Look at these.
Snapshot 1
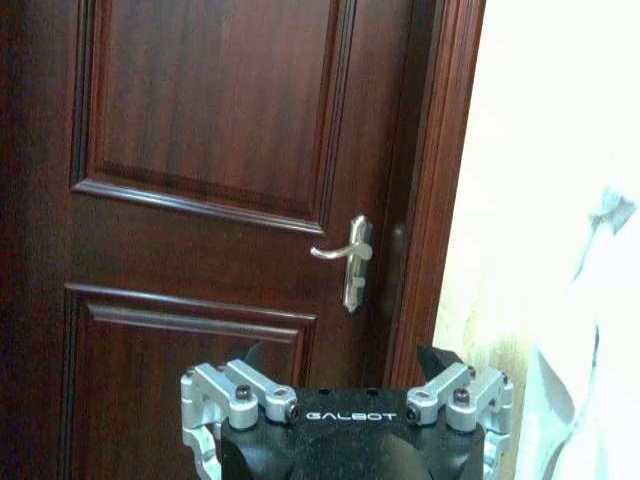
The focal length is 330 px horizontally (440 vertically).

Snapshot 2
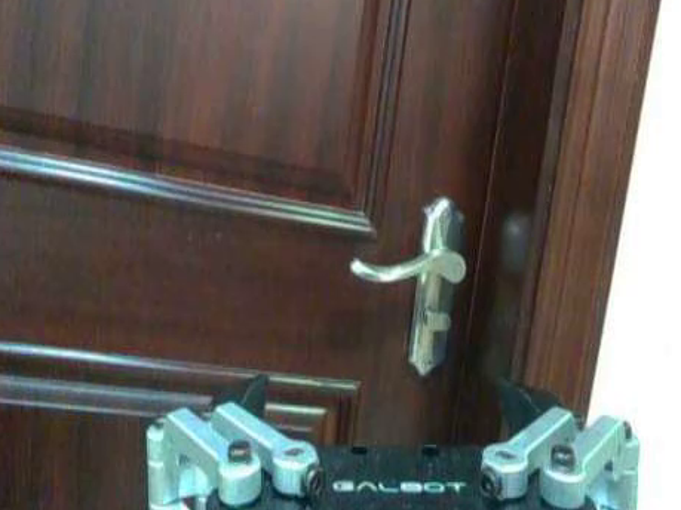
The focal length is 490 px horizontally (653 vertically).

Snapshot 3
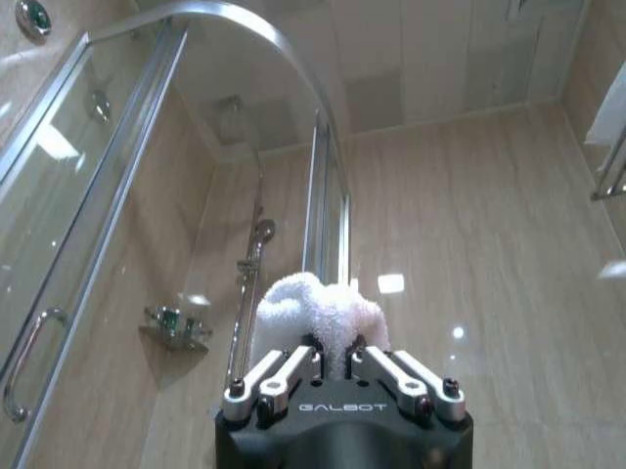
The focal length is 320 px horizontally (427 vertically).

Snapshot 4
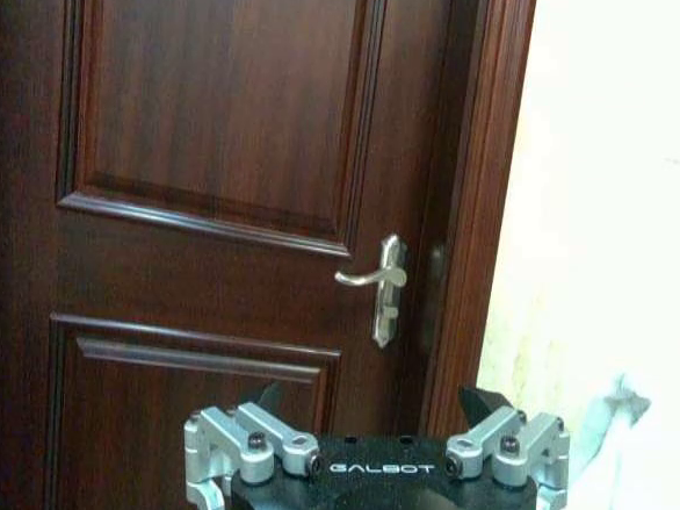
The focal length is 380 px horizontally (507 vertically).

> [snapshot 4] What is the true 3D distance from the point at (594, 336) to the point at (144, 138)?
80.9 cm
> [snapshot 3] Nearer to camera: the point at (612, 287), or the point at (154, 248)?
the point at (612, 287)
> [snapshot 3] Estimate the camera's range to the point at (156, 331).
141.6 cm
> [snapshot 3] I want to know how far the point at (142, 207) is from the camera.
145.9 cm
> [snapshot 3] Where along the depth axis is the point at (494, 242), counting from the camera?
139.7 cm
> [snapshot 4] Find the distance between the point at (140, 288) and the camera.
64.5 cm
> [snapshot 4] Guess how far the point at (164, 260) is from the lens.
64.6 cm
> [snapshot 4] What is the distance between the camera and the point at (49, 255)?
62.1 cm
